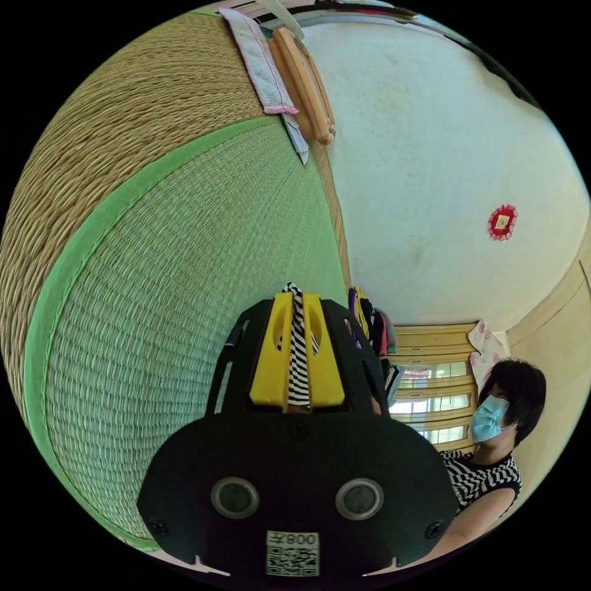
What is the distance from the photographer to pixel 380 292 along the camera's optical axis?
1.88 m

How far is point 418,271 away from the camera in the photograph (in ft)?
4.74

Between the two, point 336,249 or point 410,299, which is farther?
point 410,299

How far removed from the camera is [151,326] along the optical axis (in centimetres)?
9.7

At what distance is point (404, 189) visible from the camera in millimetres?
841

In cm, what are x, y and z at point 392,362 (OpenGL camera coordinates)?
(135.5, -87.0, -216.2)

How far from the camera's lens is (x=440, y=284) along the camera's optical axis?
1505 mm

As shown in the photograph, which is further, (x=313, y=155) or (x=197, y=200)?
(x=313, y=155)

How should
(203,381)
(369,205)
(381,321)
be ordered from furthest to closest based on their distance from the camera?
(381,321)
(369,205)
(203,381)

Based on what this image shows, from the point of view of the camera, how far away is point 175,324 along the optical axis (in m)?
0.12

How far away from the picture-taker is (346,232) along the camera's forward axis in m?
1.28

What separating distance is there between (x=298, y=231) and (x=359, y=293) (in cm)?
131.9

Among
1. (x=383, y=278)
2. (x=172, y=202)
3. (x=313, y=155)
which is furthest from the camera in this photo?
(x=383, y=278)

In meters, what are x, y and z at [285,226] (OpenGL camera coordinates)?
(-0.024, 0.148, -0.326)

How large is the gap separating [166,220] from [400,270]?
5.914ft

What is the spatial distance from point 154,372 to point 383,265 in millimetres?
1738

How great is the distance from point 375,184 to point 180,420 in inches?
50.45

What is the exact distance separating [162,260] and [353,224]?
1.33 meters

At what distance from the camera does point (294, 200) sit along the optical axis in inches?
14.61

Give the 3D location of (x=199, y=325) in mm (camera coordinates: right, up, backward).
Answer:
(-88, -21, -141)

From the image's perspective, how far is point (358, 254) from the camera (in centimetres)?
146.0
